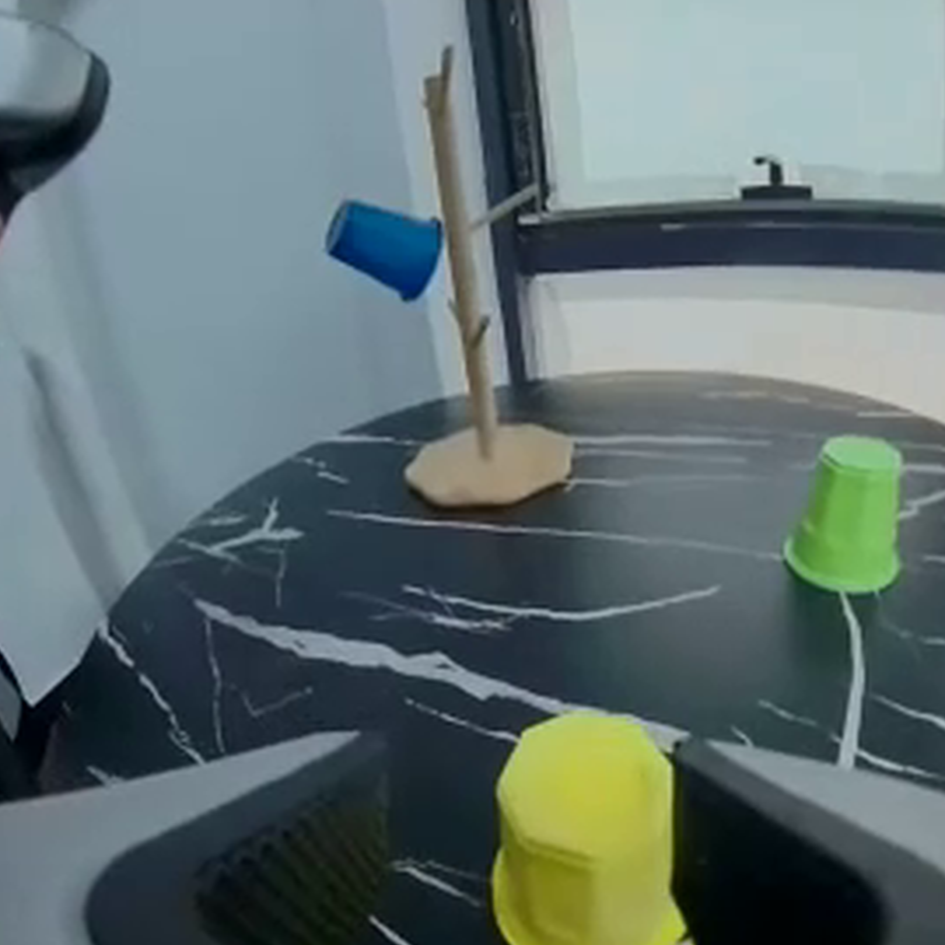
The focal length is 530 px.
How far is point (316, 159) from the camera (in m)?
0.637
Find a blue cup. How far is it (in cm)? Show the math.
Pixel: (393, 246)
Edges: (331, 236), (436, 264)
Span in the image = sqrt((436 - 331)^2 + (264 - 236)^2) = 109 px
Physical span ≈ 8.2 cm
Depth = focal length * physical span / span in the image = 530 * 8.2 / 109 = 39.9 cm
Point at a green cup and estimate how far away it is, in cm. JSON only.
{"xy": [845, 544], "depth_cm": 28.5}
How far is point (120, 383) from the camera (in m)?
0.981
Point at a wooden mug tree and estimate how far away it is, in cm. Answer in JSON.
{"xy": [495, 463], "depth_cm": 48.7}
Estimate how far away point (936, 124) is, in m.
0.640
